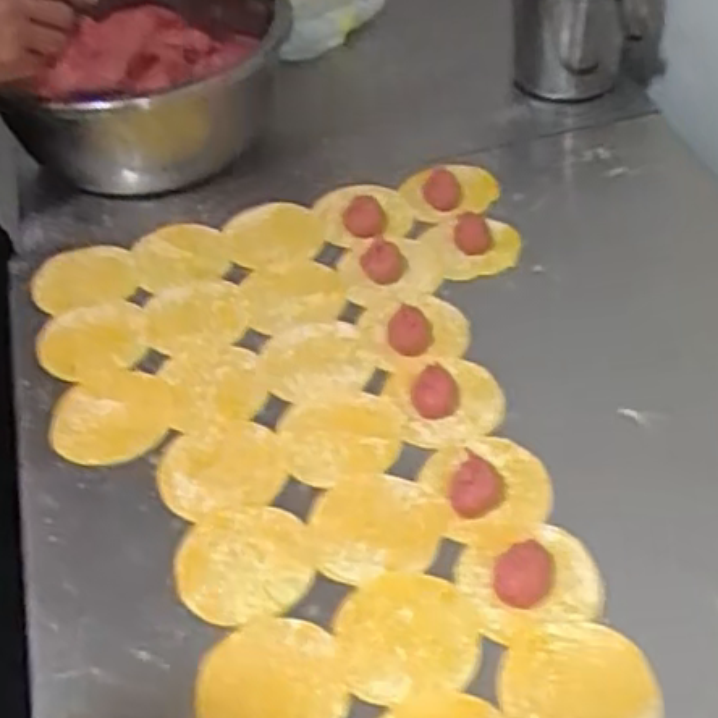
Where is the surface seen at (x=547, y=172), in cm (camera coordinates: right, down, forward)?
(17.2, -17.1, 89.6)

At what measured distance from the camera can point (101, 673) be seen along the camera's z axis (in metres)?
0.581

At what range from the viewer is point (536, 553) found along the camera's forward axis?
1.957 feet

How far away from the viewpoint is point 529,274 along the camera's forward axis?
781 mm

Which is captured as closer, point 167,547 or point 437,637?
point 437,637

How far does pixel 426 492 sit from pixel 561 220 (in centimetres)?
28.7

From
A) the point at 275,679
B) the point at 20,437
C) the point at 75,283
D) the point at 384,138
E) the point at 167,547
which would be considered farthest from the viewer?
the point at 384,138

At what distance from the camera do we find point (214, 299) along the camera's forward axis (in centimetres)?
79.6

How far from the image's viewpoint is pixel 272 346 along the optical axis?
759 mm

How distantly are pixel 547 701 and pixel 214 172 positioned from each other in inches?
21.70

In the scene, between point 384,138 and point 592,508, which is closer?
point 592,508

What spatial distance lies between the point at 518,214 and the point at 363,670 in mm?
426

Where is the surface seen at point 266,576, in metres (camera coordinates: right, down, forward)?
(-0.057, 0.134, 0.619)

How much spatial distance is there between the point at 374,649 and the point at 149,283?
1.237 feet

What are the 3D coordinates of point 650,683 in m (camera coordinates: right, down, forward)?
(0.160, 0.178, 0.542)

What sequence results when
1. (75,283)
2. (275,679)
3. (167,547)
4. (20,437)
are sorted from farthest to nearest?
(75,283) → (20,437) → (167,547) → (275,679)

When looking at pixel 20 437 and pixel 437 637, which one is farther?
pixel 20 437

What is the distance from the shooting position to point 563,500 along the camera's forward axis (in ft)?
2.216

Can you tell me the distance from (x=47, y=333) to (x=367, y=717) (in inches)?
15.86

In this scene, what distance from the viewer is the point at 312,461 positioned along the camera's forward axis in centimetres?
67.6

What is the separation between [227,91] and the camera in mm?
829

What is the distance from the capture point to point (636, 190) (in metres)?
0.815

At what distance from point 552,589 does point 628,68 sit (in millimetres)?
589
